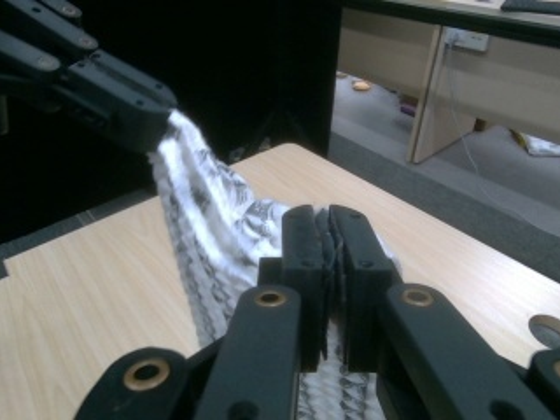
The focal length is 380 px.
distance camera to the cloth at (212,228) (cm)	13
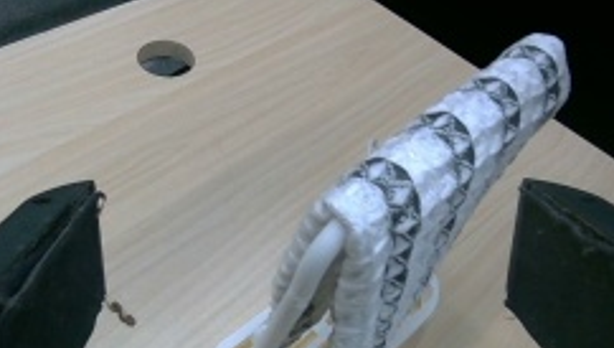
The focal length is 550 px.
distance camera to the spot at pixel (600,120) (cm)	96
